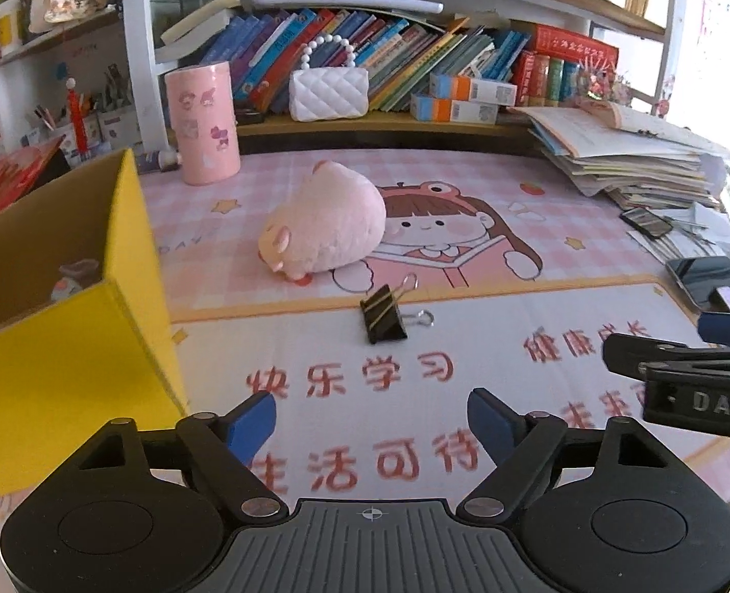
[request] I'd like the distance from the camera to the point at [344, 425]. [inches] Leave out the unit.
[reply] 8.5
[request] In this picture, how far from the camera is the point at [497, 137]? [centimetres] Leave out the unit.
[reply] 59.2
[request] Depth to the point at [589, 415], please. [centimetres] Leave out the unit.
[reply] 21.6
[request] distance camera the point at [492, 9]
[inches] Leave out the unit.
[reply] 22.3
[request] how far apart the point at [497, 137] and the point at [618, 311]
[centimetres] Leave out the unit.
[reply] 41.6
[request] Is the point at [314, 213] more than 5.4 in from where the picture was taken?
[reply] yes
